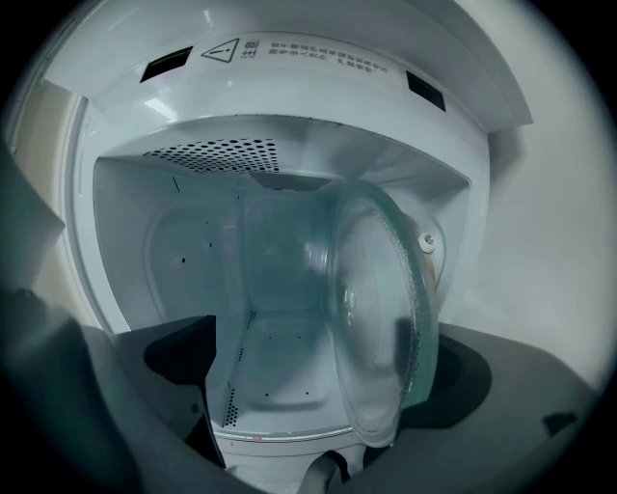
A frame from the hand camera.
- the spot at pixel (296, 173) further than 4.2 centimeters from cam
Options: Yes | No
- Yes
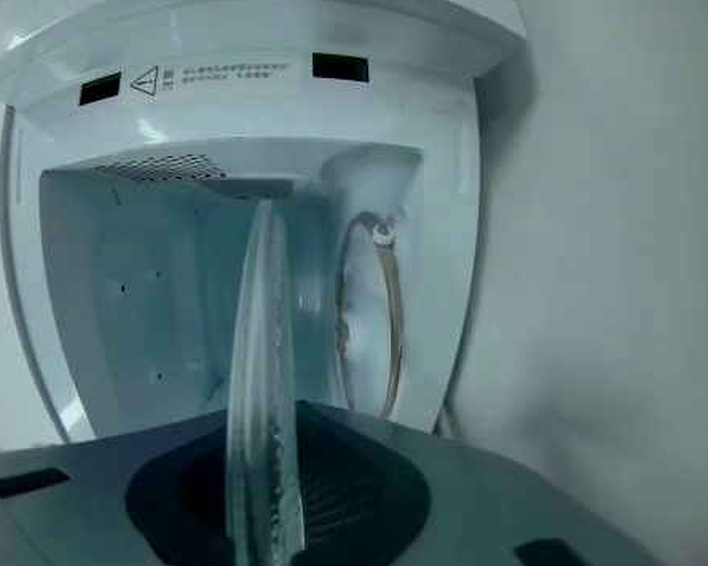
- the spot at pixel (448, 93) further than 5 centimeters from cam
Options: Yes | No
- Yes
